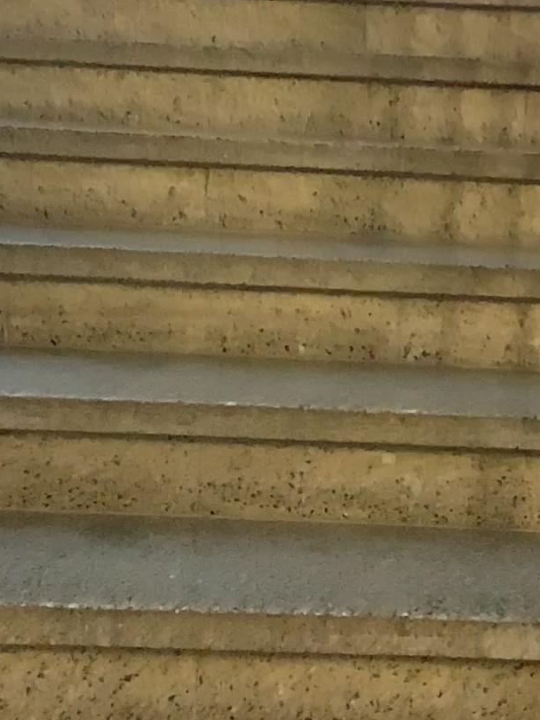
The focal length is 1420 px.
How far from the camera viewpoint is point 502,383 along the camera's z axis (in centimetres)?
208

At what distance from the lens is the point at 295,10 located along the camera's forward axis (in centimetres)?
290

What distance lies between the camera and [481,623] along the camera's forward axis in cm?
164

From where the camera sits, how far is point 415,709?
166 cm

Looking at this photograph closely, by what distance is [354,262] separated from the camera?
2265 mm

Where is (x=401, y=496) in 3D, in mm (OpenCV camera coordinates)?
(178, 183, 1936)

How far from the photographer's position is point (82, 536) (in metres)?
1.85

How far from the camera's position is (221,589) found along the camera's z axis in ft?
5.45

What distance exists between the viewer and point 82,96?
2655 millimetres

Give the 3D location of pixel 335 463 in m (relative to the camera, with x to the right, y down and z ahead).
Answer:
(0.09, 0.14, 1.93)

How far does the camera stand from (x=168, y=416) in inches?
75.5

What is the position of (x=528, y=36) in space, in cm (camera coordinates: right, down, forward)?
(54, -67, 291)
